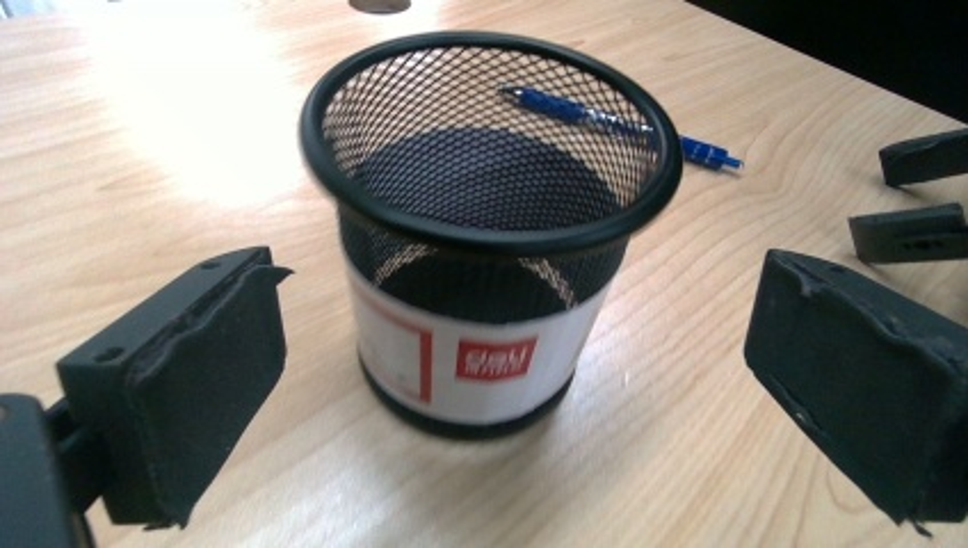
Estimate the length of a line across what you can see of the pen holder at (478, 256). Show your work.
Real size ~ 7.9 cm
Opposite edges: (350, 263), (678, 173)
Size in pixels = sqrt((678 - 350)**2 + (263 - 173)**2) = 340 px
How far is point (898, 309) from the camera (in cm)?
7.0
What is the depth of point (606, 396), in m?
0.183
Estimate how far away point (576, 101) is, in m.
0.143
